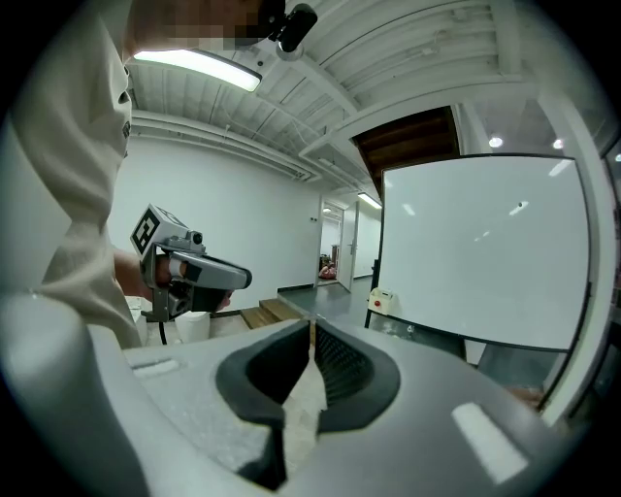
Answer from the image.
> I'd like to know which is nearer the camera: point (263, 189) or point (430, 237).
Point (430, 237)
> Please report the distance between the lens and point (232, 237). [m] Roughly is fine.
2.0 m
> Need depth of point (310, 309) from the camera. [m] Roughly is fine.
2.0 m
